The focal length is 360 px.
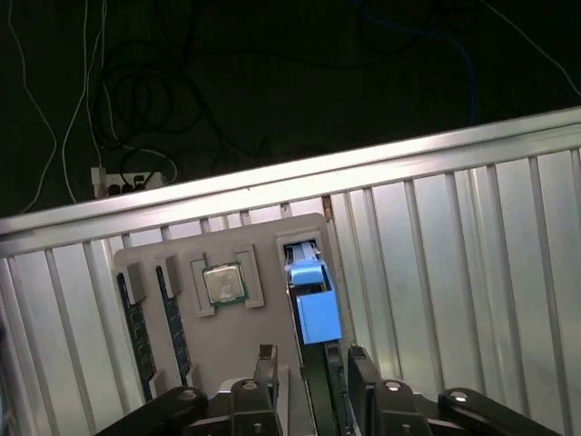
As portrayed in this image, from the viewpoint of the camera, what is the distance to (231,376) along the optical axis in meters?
0.354

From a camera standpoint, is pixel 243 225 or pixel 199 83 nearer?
pixel 243 225

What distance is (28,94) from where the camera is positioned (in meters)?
1.185

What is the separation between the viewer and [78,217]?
1.149ft

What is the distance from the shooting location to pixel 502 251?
34.7cm

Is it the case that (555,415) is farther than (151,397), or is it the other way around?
(555,415)

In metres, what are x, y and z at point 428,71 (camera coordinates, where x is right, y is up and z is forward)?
(0.442, 0.483, 1.136)

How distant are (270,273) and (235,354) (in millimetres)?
89

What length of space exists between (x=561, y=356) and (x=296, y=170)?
12.71 inches

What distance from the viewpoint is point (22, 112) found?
1190mm

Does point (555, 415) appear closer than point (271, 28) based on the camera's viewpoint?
Yes

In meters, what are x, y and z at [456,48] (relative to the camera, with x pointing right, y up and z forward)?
(0.527, 0.553, 1.129)

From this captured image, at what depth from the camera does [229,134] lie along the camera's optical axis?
45.72 inches

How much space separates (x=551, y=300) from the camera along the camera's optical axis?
0.350 m

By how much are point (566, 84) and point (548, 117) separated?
3.554 feet

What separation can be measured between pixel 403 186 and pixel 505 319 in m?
0.168

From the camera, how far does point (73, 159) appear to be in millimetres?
1191
